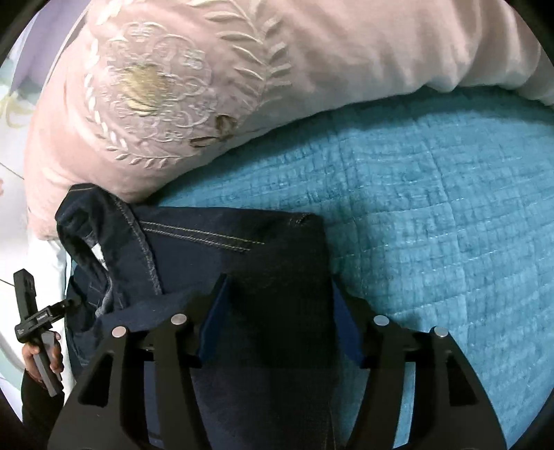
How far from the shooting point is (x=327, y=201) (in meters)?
0.142

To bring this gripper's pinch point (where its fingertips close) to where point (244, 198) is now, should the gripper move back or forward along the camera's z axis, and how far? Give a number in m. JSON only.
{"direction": "forward", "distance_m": 0.043}

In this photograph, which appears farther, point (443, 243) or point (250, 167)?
point (250, 167)

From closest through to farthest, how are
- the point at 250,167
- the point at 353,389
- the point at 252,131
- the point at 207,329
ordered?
the point at 207,329 < the point at 353,389 < the point at 252,131 < the point at 250,167

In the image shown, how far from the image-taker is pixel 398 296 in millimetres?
104

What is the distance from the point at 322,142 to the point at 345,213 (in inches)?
2.51

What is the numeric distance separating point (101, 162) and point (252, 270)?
0.148 meters

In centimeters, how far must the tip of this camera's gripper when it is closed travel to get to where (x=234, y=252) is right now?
4.0

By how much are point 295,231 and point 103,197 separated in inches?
7.53

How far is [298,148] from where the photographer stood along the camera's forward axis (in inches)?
6.53

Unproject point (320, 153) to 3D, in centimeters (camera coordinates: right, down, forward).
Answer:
(3.3, -5.6, 15.7)

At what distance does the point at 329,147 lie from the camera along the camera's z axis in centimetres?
15.4

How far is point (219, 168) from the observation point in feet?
0.636

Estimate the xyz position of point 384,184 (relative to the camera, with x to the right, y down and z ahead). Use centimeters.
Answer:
(7.1, -2.7, 12.8)

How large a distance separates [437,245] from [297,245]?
0.290ft

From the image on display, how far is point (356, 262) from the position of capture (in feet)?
0.397

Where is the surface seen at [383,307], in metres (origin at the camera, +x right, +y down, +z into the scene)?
(0.060, 0.047, 0.106)

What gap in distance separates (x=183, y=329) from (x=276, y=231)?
0.281 ft

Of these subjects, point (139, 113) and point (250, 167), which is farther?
point (250, 167)

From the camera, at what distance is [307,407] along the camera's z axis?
81mm

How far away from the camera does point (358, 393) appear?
3.62 inches

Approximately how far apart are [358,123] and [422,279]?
12.5 centimetres

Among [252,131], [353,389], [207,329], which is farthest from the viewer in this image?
[252,131]

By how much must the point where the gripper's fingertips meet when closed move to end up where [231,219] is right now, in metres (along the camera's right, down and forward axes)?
(-0.035, -0.040, 0.023)

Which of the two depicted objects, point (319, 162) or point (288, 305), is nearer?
point (288, 305)

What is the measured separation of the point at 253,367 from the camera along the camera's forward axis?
9.4 cm

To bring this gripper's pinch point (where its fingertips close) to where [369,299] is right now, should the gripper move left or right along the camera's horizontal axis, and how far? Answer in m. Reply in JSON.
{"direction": "right", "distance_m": 0.052}
